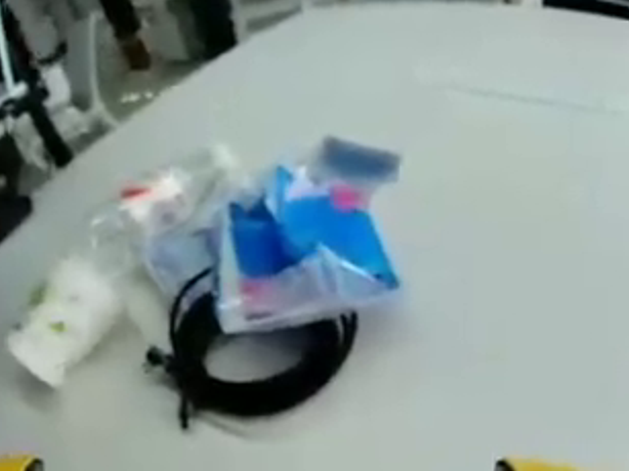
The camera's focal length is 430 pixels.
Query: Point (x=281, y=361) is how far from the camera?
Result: approximately 24.9cm
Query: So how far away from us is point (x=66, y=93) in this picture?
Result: approximately 168.8cm
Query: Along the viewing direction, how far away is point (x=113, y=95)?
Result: approximately 384.6cm
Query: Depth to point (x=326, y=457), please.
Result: approximately 19.8cm
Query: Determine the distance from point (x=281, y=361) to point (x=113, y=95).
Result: approximately 435.8cm
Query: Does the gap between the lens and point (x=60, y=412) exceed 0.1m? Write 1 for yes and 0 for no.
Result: 1
